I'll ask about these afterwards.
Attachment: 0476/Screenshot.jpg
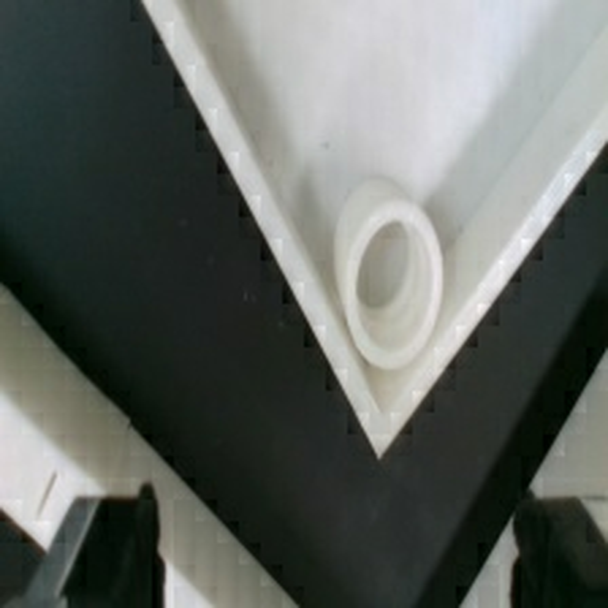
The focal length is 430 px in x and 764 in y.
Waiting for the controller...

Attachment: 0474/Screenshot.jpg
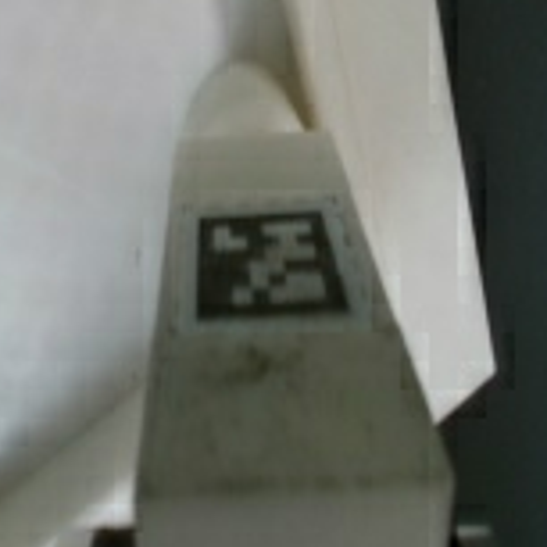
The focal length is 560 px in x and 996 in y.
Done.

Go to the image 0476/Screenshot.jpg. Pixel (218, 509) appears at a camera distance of 177 millimeters.
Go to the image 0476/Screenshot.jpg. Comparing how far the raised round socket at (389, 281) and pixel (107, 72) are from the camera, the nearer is pixel (107, 72).
